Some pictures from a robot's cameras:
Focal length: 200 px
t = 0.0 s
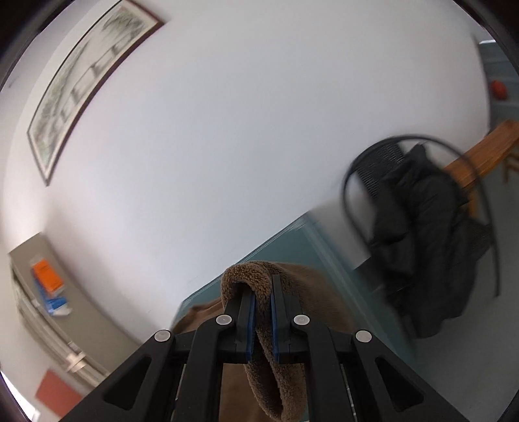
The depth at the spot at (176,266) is 837 mm.
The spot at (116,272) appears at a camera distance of 848 mm.
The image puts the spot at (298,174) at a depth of 733 mm.
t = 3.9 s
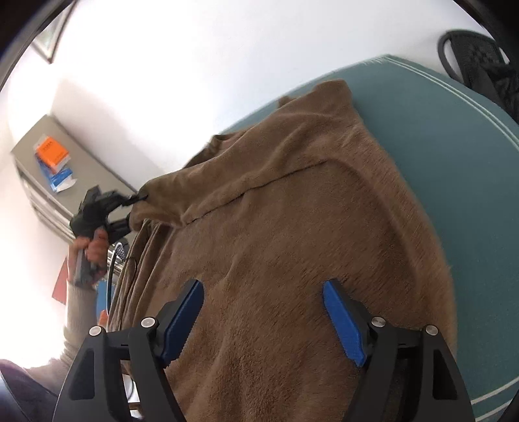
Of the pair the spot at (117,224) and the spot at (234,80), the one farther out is the spot at (234,80).
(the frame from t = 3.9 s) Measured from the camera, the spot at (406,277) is 85 mm away.
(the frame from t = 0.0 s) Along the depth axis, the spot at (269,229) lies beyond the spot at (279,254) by 169 mm.
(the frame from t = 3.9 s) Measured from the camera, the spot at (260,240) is 167 mm away.
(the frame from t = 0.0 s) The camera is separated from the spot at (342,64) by 563 mm.
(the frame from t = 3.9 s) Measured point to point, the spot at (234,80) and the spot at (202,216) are 508 mm apart.
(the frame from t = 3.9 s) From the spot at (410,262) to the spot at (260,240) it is 115 mm.
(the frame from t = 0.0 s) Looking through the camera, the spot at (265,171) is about 725 mm away.
